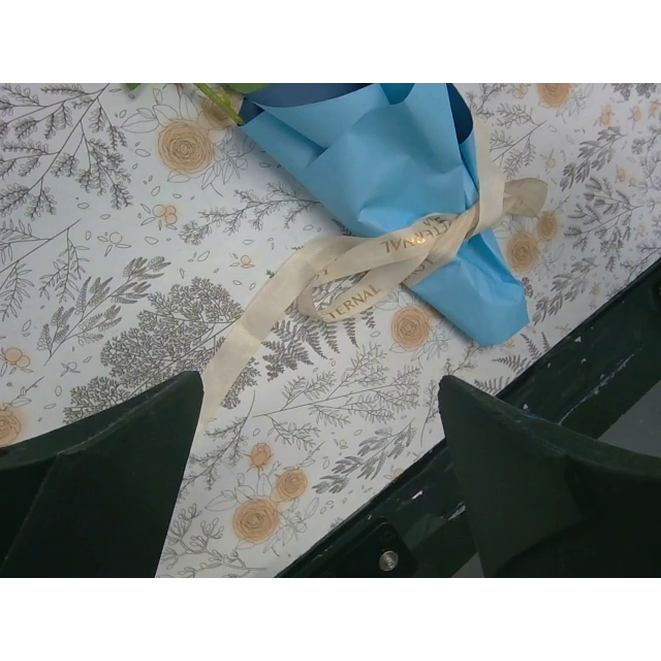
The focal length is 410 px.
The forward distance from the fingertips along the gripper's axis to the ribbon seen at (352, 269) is 0.168 m.
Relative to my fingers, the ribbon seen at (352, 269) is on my right.
